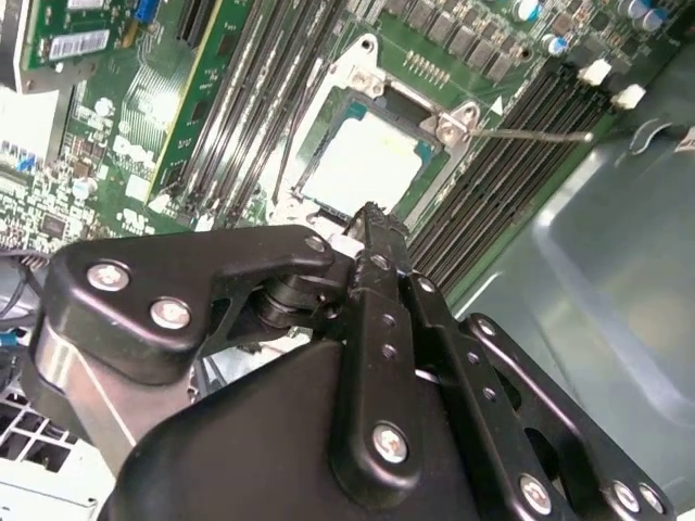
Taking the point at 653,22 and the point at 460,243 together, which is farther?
the point at 460,243

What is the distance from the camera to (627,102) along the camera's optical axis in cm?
17.9

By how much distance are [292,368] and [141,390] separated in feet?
0.079

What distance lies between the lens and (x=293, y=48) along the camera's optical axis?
0.184 meters

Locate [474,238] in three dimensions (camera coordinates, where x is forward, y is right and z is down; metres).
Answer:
(0.232, 0.069, -0.011)

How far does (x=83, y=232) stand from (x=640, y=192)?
0.272 meters

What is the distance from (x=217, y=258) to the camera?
88mm

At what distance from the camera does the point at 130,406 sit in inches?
2.43

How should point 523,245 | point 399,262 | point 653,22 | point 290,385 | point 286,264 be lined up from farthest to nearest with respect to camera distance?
point 523,245 > point 653,22 > point 399,262 > point 286,264 > point 290,385

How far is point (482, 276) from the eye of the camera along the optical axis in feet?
0.801

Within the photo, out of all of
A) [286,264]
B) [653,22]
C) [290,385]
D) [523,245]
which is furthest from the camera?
[523,245]

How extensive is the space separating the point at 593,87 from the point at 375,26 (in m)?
0.098

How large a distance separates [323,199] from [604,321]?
5.25 inches

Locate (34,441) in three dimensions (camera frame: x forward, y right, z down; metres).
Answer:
(0.233, -0.170, 0.100)

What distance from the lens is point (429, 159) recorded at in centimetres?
20.7

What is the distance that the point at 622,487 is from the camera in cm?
8.2

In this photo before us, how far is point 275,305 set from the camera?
0.350 ft

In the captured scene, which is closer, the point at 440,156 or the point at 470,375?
the point at 470,375

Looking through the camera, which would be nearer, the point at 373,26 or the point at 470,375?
the point at 470,375

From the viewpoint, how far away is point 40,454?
0.230 m

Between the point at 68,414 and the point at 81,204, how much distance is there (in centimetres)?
19.0

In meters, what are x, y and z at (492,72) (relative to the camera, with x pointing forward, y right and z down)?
(0.184, 0.063, -0.080)

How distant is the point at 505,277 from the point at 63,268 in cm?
20.9
